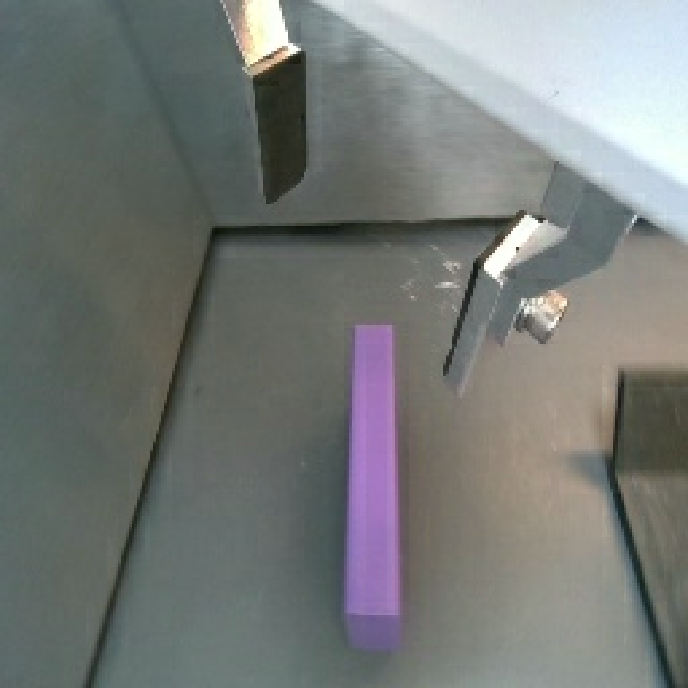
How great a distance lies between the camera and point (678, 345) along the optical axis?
0.251 meters

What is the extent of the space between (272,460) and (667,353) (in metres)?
0.239

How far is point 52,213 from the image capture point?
0.234 metres

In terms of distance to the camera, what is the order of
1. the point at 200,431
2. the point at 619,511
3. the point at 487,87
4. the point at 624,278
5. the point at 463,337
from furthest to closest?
the point at 624,278, the point at 200,431, the point at 619,511, the point at 463,337, the point at 487,87

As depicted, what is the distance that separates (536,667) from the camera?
0.594ft

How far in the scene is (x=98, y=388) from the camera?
0.741 feet

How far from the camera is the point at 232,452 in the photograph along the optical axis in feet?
0.795

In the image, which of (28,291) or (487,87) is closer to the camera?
(487,87)

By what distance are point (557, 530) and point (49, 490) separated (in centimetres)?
24.5

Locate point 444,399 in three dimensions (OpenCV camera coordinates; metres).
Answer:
(0.064, 0.023, 0.247)

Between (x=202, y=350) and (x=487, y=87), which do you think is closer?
(x=487, y=87)

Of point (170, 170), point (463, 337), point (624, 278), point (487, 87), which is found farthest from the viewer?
point (170, 170)

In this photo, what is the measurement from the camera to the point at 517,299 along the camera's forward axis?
0.107 metres

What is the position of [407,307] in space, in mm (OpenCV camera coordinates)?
(48, -20, 283)

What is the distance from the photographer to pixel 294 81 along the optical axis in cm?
15.9

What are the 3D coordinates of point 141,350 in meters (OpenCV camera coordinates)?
(-0.117, 0.002, 0.251)

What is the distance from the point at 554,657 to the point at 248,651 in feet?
0.448

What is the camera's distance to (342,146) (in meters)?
0.309

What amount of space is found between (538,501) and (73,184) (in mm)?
294

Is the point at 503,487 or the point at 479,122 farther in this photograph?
the point at 479,122

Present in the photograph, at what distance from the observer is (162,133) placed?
313 mm

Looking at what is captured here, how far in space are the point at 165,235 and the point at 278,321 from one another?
0.090m

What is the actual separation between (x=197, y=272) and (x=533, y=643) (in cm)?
26.0
